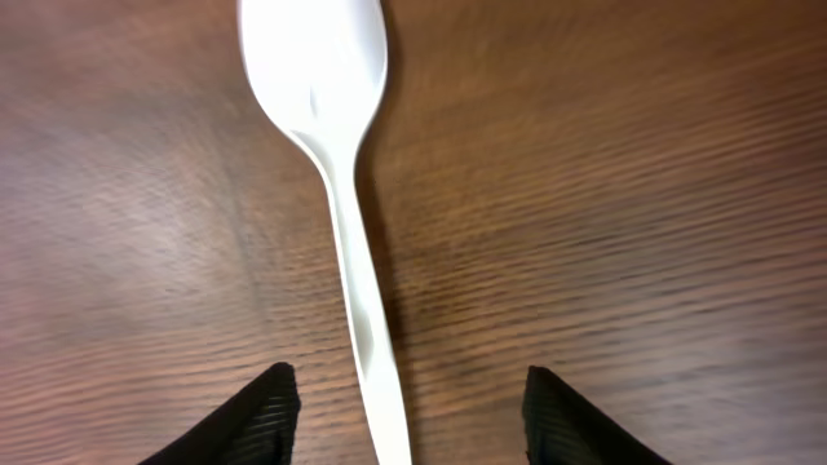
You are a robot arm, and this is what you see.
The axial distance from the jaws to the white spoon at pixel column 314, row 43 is 4.2 cm.
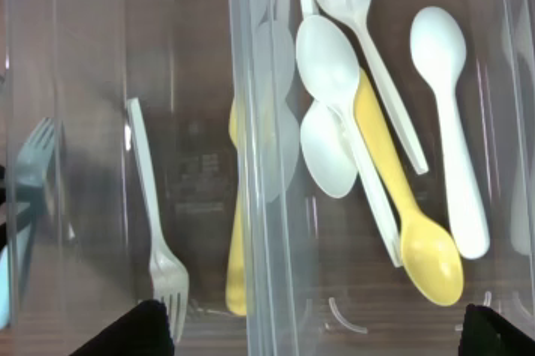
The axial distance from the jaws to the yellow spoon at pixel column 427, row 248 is 16.8 cm.
